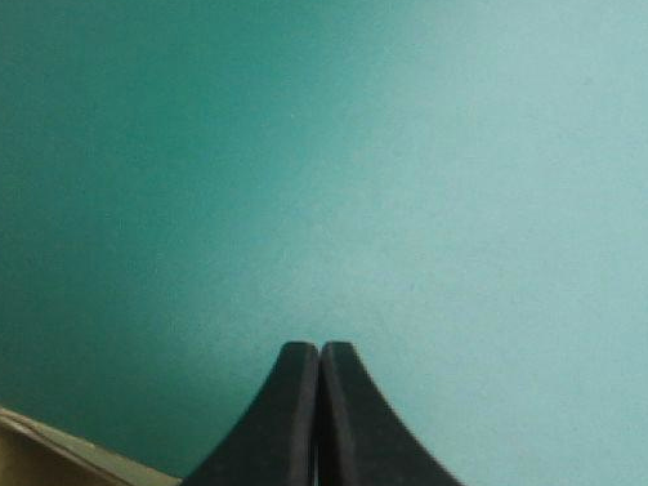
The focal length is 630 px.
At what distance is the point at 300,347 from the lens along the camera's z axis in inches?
4.54

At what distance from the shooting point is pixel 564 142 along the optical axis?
308 millimetres

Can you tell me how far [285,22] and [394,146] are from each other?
0.279 ft

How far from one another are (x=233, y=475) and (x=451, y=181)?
0.245 metres

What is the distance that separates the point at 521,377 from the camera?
28.8 centimetres

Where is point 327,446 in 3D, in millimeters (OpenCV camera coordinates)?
(1, 31, 98)

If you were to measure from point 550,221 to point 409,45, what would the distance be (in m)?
0.110

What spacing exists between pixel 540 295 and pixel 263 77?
0.550ft

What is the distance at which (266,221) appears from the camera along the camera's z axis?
300 millimetres

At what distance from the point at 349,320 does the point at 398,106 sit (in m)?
0.107

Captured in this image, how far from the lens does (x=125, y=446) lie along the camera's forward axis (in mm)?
280

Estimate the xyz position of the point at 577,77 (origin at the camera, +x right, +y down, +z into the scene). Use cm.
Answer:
(12.4, -8.1, 31.4)

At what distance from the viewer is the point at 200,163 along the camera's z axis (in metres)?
0.305

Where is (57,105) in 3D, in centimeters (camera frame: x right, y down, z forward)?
(-13.1, -6.8, 30.9)

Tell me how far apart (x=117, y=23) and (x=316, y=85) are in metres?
0.106

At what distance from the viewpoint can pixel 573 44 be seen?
1.043 ft

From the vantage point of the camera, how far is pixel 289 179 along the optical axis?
30.4cm

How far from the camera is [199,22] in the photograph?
31.8 cm
